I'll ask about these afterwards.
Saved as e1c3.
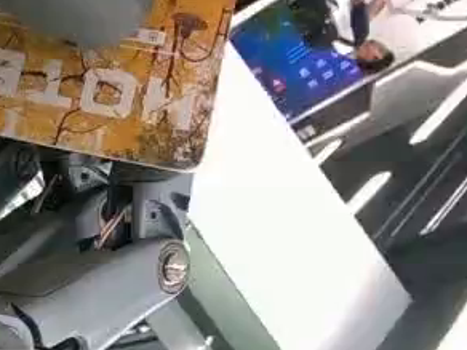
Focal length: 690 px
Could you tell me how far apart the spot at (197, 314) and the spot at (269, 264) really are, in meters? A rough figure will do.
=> 0.6 m
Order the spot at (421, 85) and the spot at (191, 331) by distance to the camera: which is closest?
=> The spot at (191, 331)
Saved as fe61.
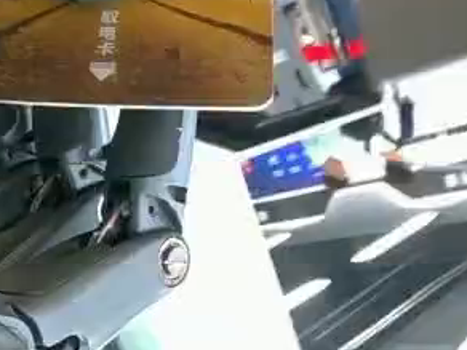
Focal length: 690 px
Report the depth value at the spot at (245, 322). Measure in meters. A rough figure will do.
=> 4.1 m
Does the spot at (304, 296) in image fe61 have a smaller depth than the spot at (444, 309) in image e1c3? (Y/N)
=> N
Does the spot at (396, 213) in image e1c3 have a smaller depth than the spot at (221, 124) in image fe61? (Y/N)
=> N
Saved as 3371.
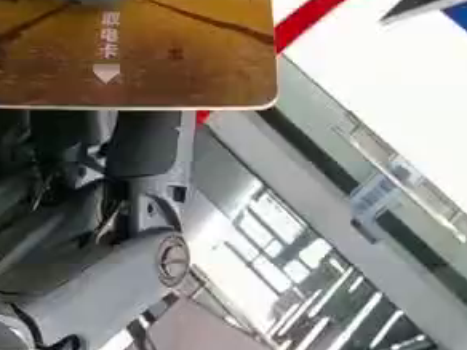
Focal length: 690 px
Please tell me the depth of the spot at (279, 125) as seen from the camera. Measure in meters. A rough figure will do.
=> 4.1 m
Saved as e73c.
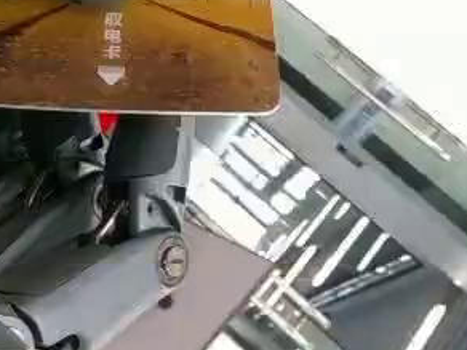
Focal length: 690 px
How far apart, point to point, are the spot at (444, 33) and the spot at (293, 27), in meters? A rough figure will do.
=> 0.7 m
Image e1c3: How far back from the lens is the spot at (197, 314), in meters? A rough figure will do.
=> 4.0 m
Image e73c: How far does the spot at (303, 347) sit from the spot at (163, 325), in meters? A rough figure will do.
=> 2.4 m
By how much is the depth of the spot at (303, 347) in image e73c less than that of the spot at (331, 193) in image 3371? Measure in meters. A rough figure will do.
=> 0.7 m
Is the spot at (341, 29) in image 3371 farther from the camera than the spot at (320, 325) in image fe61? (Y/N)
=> N
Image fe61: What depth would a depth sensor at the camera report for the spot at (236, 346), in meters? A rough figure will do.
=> 4.0 m
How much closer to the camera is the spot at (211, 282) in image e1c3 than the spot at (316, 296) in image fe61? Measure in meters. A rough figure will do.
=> 2.6 m
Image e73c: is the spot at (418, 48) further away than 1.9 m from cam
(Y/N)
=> Y
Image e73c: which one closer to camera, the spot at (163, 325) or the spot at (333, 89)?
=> The spot at (163, 325)
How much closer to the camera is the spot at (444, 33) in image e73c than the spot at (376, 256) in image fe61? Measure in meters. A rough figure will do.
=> 3.4 m
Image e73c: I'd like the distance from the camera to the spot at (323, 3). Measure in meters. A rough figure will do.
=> 3.5 m
